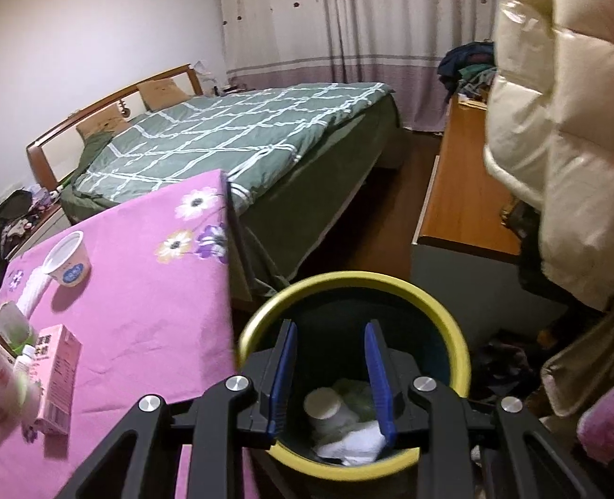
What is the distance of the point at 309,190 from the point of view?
3.410 feet

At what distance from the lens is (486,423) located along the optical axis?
5.8 centimetres

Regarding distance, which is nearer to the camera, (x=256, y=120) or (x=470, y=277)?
(x=470, y=277)

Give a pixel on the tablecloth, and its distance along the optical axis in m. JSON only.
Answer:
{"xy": [153, 288], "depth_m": 0.310}

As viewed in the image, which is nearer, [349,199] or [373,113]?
[349,199]

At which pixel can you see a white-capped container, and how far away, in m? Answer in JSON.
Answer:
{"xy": [324, 406], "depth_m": 0.368}

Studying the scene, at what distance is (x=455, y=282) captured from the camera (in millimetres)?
579

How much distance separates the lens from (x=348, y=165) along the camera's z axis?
50.81 inches

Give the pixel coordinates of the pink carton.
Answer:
(56, 373)

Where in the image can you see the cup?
(67, 259)

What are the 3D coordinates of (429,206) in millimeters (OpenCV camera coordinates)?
(291, -106, 644)

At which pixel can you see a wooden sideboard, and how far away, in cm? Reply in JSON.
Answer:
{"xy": [464, 194], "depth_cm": 65.7}

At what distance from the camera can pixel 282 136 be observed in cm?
109.9

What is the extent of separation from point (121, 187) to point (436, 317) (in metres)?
1.373

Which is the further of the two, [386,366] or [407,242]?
[407,242]

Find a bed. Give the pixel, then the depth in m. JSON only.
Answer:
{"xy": [238, 147], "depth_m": 1.121}

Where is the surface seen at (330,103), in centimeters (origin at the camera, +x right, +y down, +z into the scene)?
(11.9, -81.2, 146.7)

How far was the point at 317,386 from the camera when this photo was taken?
417mm

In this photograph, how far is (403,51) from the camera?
212.2 cm

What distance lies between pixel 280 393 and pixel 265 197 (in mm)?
808

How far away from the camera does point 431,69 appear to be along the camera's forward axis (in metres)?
2.079

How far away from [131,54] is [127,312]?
115.52 inches

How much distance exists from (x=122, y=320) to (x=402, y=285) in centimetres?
32.8
